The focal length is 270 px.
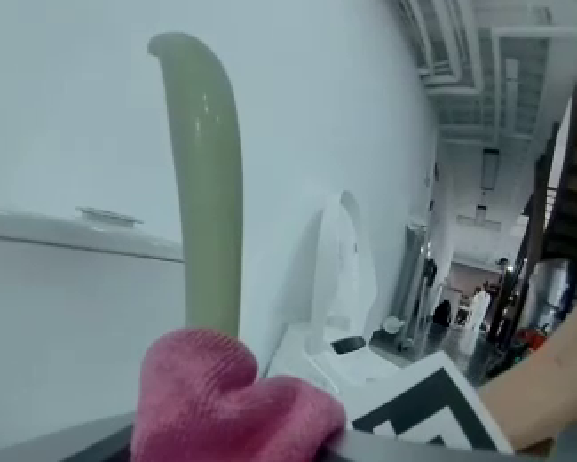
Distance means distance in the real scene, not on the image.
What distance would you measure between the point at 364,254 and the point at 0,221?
1.147 meters

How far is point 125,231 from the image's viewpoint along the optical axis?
0.839ft

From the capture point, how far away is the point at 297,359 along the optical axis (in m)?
0.827

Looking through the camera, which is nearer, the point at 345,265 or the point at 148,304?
the point at 148,304

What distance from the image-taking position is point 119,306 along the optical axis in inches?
10.03

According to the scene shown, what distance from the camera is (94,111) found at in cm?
38.1

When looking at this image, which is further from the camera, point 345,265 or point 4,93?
point 345,265

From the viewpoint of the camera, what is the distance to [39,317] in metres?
0.179

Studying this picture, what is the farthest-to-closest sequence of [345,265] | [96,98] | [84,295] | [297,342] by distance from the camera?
[345,265] > [297,342] > [96,98] > [84,295]

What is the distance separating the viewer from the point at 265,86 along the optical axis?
735mm

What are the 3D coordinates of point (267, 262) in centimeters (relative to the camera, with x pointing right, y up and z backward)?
(-6.1, -9.1, -80.2)

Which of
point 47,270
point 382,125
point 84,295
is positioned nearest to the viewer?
point 47,270

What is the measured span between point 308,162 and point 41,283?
849 mm

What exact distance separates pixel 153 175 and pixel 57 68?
0.880 ft

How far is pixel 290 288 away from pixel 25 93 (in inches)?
34.57

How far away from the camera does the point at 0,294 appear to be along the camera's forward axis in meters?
0.148

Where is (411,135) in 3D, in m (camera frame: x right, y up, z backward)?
(0.933, 0.708, -2.069)

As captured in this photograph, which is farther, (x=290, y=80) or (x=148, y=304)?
(x=290, y=80)

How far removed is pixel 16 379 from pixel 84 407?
10.0 cm

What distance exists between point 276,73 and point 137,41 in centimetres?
42.4

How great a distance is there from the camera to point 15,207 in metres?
0.278

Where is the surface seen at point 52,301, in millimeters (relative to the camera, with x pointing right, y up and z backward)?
(-231, -65, -190)

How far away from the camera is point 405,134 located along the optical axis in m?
1.941
